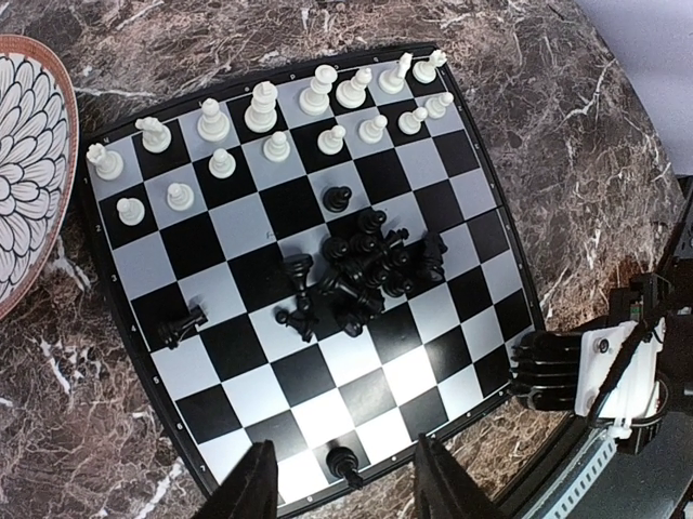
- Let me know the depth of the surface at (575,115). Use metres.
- 0.314 m
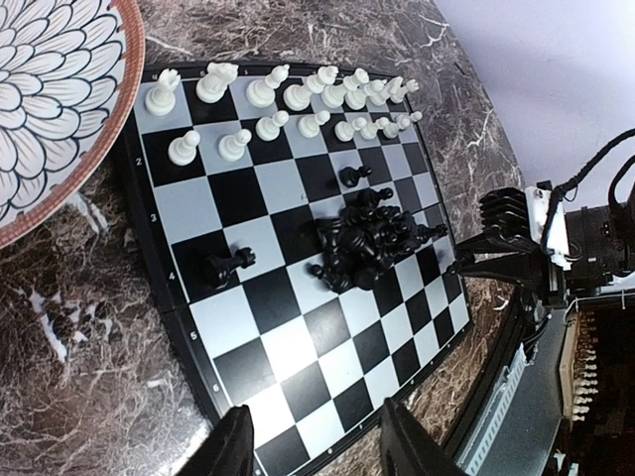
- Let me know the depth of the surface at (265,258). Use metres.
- 0.199 m
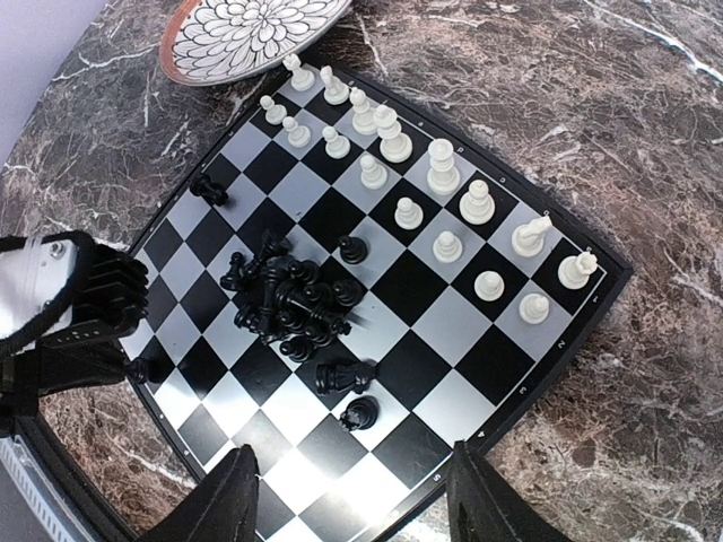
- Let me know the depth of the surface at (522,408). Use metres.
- 0.180 m
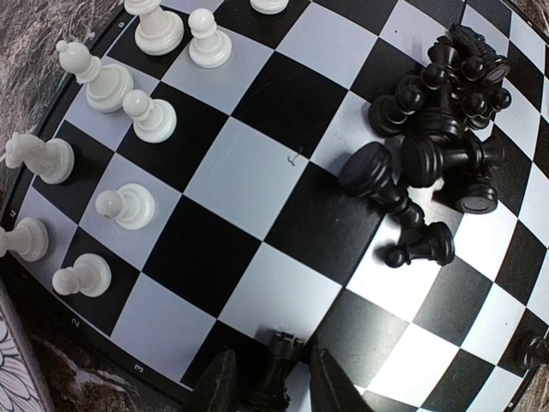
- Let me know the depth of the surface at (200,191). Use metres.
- 0.098 m
